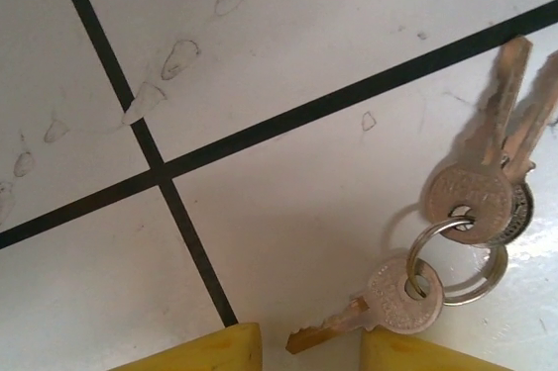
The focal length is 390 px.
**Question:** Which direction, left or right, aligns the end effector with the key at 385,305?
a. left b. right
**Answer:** b. right

